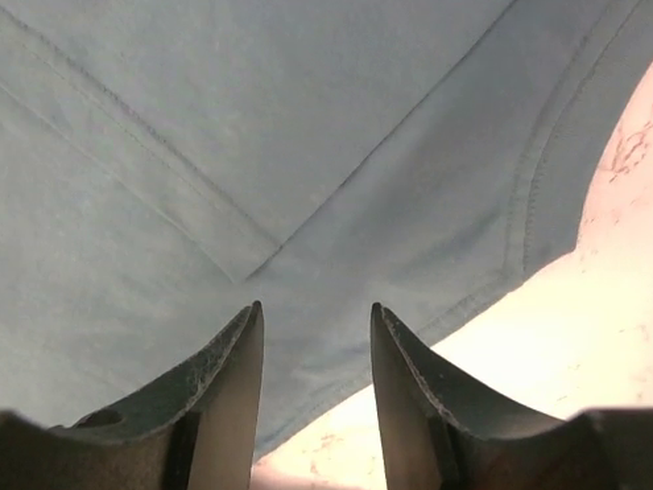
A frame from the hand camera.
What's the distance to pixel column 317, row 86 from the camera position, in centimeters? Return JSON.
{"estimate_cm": 18.2}
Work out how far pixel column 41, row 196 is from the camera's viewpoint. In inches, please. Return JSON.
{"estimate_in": 8.0}
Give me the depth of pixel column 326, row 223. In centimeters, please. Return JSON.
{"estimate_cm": 20.7}
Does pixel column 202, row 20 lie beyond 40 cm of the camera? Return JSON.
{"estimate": false}
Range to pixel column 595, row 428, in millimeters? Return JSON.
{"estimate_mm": 34}
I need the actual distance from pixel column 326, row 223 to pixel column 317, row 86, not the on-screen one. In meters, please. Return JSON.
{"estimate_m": 0.054}
